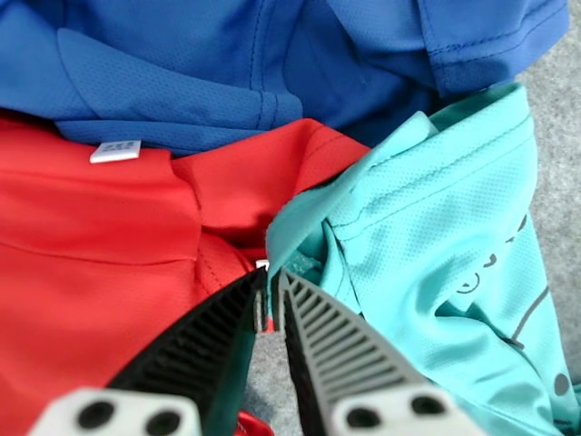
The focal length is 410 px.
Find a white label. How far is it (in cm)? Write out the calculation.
Location: (116, 151)
Endpoints: (92, 153), (140, 149)
Apparent span = √((140 - 92)² + (153 - 149)²) = 48 px
Real span ≈ 1.5 cm
Depth = focal length × real span / apparent span = 410 × 1.5 / 48 = 12.8 cm
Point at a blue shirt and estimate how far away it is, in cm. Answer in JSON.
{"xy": [227, 54], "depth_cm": 15.1}
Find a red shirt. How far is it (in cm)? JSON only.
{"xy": [101, 246], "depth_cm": 13.1}
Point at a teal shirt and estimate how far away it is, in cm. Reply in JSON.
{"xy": [436, 235], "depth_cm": 14.9}
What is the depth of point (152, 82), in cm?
13.3
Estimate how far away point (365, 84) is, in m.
0.169
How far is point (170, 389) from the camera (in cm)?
8.1
